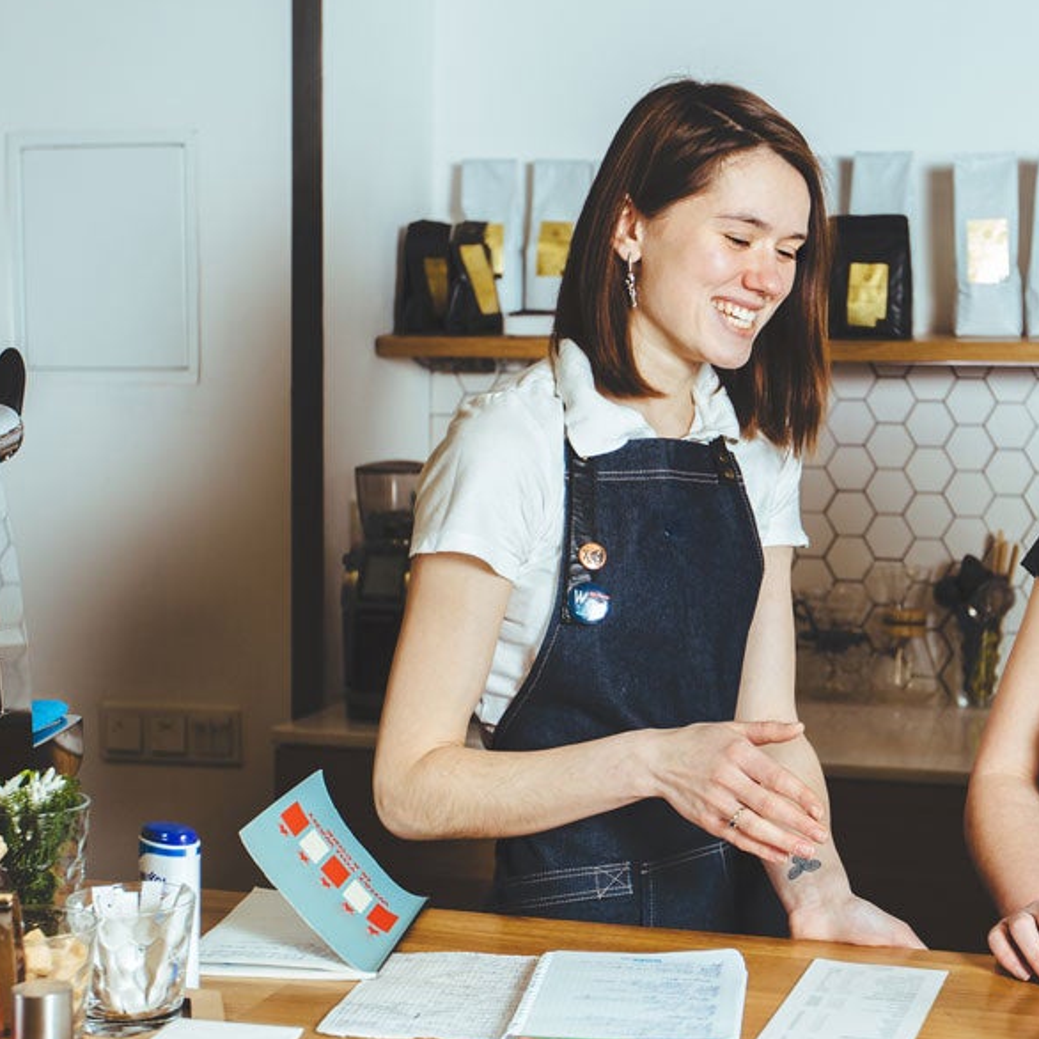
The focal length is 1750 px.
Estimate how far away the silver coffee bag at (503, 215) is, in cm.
346.5
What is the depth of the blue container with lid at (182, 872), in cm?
150.4
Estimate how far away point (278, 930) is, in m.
1.660
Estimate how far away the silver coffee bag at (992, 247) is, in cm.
321.3
